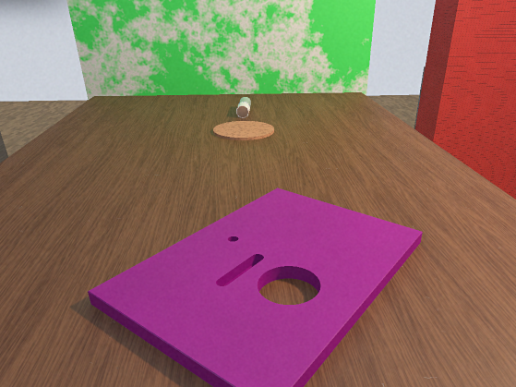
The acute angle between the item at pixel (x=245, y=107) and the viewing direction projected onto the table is 3°.
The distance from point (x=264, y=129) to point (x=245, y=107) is 3.6 inches.
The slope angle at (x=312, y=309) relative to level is 0°.
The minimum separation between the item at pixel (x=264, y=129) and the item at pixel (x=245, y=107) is 1.3 inches.
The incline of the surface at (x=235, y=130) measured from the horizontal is 0°.
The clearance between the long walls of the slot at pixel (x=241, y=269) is 0.4 inches.
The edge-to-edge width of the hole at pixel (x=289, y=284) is 1.6 inches.
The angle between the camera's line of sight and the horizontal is 25°.
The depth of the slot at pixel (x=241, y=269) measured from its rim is 0.3 inches.
